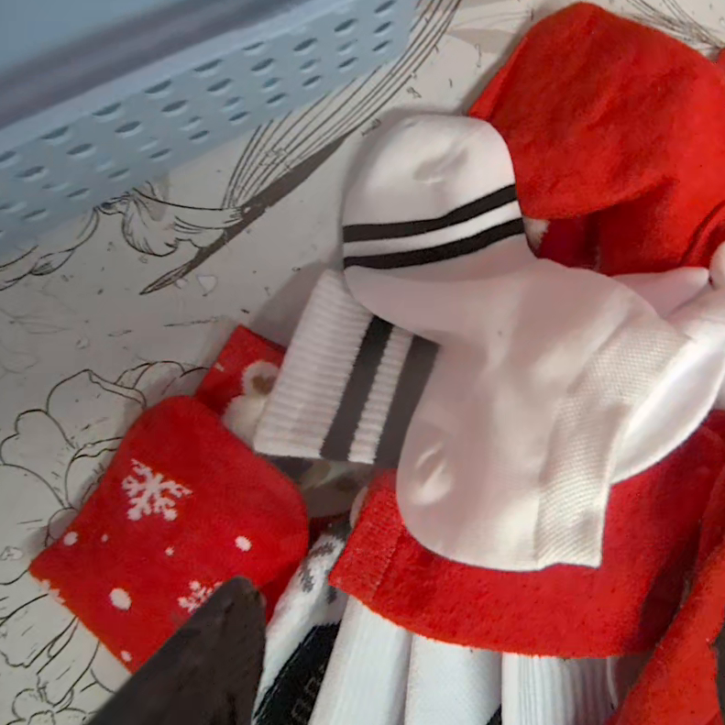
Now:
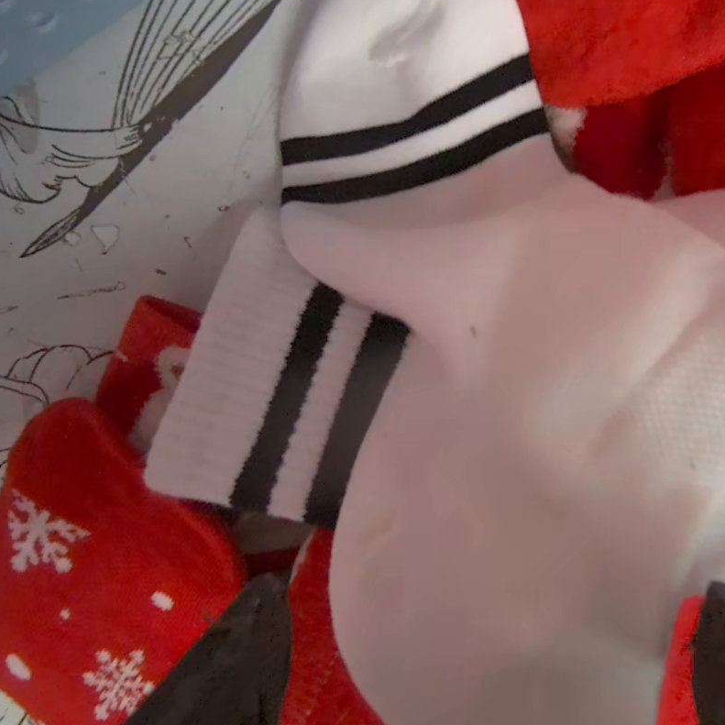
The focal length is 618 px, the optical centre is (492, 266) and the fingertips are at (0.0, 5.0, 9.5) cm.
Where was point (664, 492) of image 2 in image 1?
[607, 408]
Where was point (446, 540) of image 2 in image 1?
[486, 445]
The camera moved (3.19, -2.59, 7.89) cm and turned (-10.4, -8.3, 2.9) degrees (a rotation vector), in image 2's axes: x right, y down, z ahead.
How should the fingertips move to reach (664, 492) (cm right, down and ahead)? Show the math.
In image 1: (607, 408)
Lens distortion: small
With the camera's turn undone = (607, 408) rotated by (10.4, 8.3, -2.9) degrees = (703, 288)
Disparity in y = 288 - 492 = -204 px
Pixels from centre = 288 - 266 = 22 px
Depth = (focal length × move down - pixels from centre × move ahead) / disparity = (618 × (-2.59) - 22 × 7.89) / (-204) = (-1600.62 - 173.58) / (-204) = -1774.2 / (-204) = 8.7 cm
Right of the camera ≈ 2.4 cm
Down from the camera ≈ 3.0 cm
Offset = (right, down, depth) - fingertips = (2.4, 3.0, 8.7) - (0.0, 5.0, 9.5) = (2.4, -2.0, -0.8) cm
Between the fingers? no
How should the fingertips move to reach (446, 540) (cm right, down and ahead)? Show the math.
In image 1: (486, 445)
Lens distortion: small
With the camera's turn undone = (486, 445) rotated by (10.4, 8.3, -2.9) degrees = (581, 327)
Disparity in y = 327 - 540 = -213 px
Pixels from centre = 327 - 266 = 61 px
Depth = (focal length × move down - pixels from centre × move ahead) / disparity = (618 × (-2.59) - 61 × 7.89) / (-213) = (-1600.62 - 481.29) / (-213) = -2081.91 / (-213) = 9.8 cm
Right of the camera ≈ -0.7 cm
Down from the camera ≈ 4.1 cm
Offset = (right, down, depth) - fingertips = (-0.7, 4.1, 9.8) - (0.0, 5.0, 9.5) = (-0.7, -0.9, 0.3) cm
Between the fingers? maybe
